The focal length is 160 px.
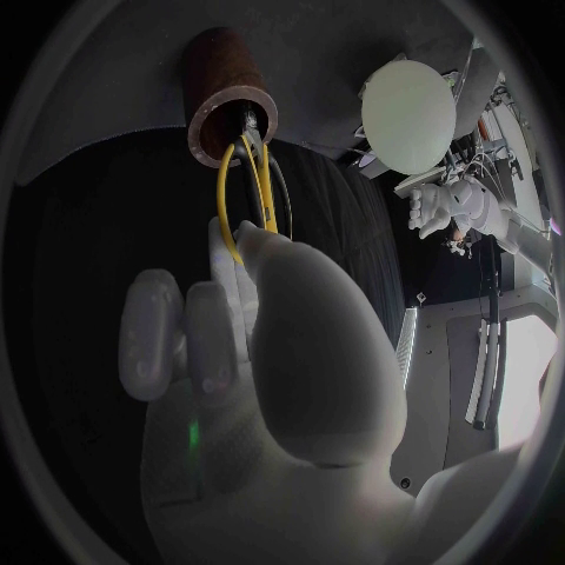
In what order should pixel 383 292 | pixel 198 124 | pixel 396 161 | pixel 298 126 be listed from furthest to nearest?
pixel 383 292, pixel 298 126, pixel 396 161, pixel 198 124

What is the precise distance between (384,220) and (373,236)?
2.188ft

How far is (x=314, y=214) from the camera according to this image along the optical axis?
2.639 feet

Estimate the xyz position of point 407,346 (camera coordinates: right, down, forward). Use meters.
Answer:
(1.709, 0.685, 1.604)

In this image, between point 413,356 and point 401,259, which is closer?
point 413,356

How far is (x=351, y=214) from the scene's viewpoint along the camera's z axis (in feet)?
3.65

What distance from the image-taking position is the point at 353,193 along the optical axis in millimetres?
1216

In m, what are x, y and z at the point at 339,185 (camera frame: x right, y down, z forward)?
(0.466, -0.580, 1.058)

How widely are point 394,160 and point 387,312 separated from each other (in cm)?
170.7

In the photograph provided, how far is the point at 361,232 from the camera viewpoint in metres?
1.21

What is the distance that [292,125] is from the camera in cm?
26.3

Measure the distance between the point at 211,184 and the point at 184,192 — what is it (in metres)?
0.10

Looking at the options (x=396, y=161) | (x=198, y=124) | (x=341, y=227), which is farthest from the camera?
(x=341, y=227)

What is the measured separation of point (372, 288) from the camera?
123.3 cm

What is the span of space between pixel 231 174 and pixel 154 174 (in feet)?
0.87

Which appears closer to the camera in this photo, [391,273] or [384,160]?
[384,160]

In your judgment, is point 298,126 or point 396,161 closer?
point 396,161

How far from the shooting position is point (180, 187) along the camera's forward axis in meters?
0.42

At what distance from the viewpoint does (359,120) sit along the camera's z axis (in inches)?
10.86

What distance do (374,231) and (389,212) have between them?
1.08 m

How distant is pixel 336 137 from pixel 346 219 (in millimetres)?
803

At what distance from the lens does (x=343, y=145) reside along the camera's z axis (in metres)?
0.37

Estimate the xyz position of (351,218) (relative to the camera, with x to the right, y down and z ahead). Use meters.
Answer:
(0.566, -0.389, 1.106)
